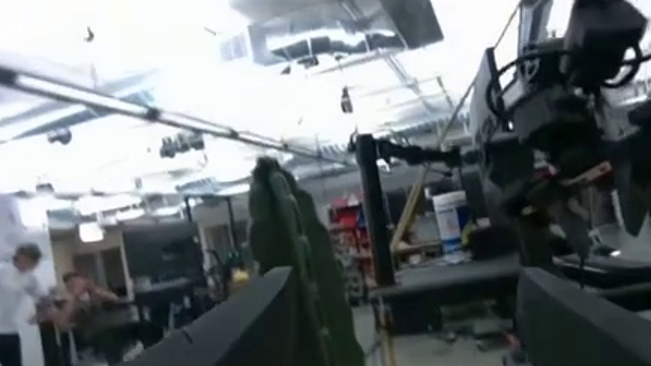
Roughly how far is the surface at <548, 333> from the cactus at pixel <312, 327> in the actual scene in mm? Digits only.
267

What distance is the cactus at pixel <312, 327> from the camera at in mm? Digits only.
338

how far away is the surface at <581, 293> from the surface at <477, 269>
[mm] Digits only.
1191

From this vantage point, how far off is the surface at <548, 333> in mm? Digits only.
86

